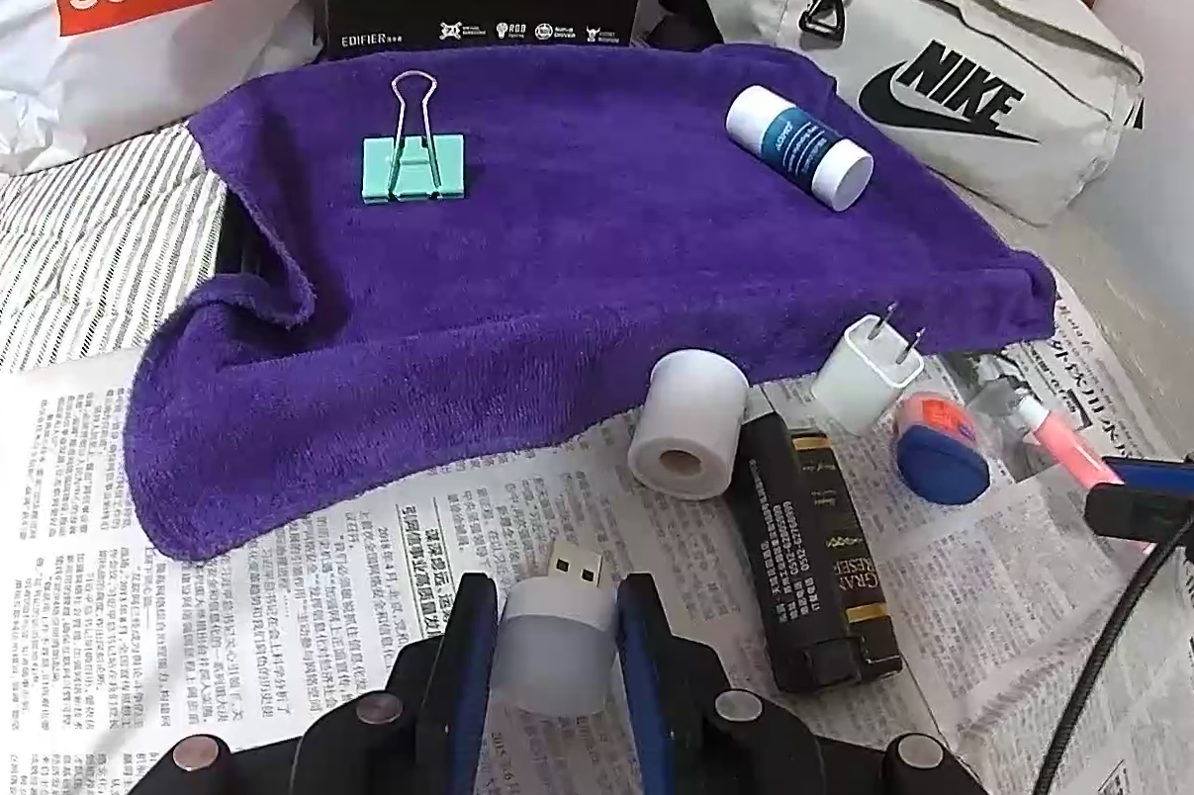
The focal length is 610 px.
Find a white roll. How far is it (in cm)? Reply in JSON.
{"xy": [688, 422], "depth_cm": 15.2}
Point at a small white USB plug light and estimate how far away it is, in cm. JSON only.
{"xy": [556, 646], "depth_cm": 10.5}
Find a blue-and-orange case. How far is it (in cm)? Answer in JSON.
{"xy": [941, 444], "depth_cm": 16.8}
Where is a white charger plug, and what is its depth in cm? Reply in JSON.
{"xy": [868, 368], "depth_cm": 17.5}
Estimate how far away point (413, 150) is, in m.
0.222
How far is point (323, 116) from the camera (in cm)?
24.4
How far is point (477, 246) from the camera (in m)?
0.215
